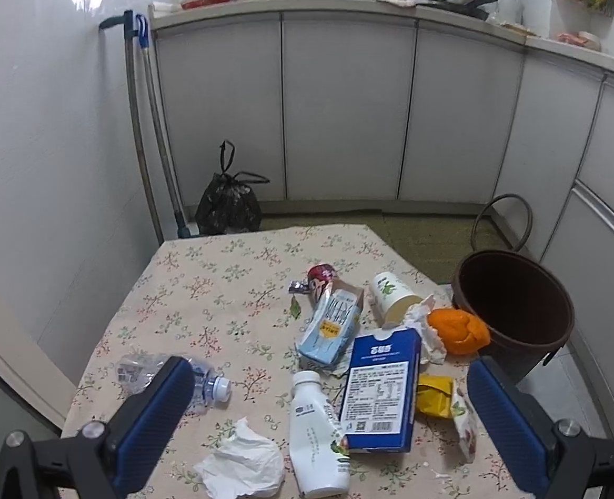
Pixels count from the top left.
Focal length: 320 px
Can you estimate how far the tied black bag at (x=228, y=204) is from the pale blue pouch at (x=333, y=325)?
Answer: about 62.9 cm
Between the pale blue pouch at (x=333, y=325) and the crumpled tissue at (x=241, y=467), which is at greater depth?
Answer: the pale blue pouch
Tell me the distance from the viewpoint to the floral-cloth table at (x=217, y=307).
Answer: about 52.4 cm
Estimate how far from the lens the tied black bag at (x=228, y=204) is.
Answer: about 94.7 cm
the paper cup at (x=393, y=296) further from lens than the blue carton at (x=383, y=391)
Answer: yes
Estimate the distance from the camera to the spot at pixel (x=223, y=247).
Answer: about 64.5 cm
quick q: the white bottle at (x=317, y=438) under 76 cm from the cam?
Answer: yes
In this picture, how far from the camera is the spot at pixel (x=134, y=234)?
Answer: about 79.8 cm
